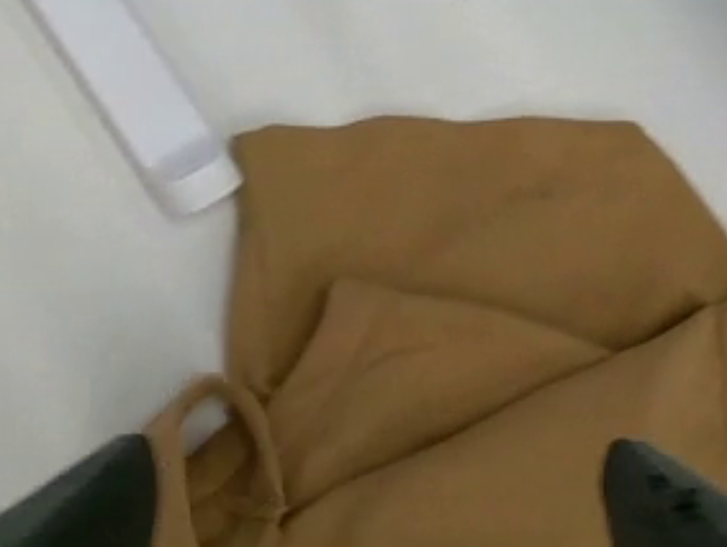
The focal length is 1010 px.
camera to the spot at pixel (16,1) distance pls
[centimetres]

41.1cm

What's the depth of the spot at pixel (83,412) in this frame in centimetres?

37.0cm

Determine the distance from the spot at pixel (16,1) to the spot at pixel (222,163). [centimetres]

11.3cm

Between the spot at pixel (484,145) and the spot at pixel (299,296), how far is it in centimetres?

10.1cm

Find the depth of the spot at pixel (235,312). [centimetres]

38.2cm

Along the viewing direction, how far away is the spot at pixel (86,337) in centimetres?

37.8cm

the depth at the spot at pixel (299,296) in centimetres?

38.5cm

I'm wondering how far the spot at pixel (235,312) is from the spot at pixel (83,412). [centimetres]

6.7cm

